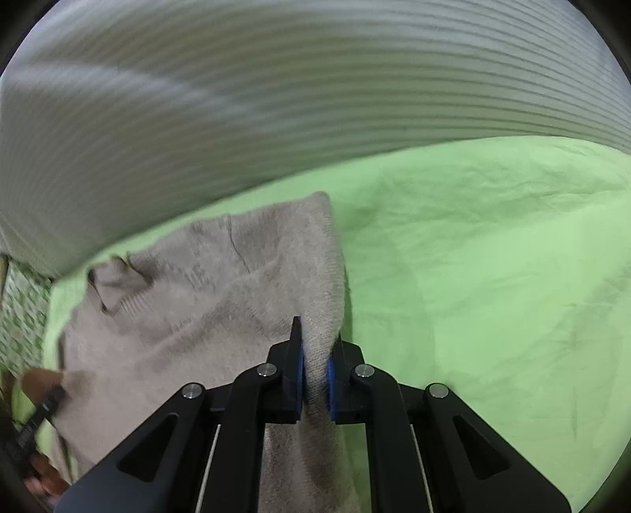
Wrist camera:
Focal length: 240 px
Question: Would the beige knit at (178, 316) be farther from the viewpoint than the sheet at (493, 296)? Return a boolean.
Answer: True

Question: I need to know: is the spot at pixel (463, 132) nearer the camera than the spot at pixel (323, 466) is? Return a boolean.
Answer: False

Question: What's the depth of the spot at pixel (419, 334) in this frame?
Answer: 13.1cm.

Question: Say whether the spot at pixel (256, 171) sits closer to the lens than the spot at pixel (291, 281) does. Return a boolean.
Answer: False

Question: How far do you reckon the beige knit at (178, 316) is from the sheet at (493, 296)?
Answer: 23.3cm.

Question: What is the depth value of the spot at pixel (314, 371)?
Answer: 9.4cm.

Question: What depth would a depth sensor at the camera report for the spot at pixel (350, 122)?
Answer: 16.0cm.

Question: Please compute the straight-line distance between the spot at pixel (463, 132) and the spot at pixel (350, 122).
Answer: 9.9cm.

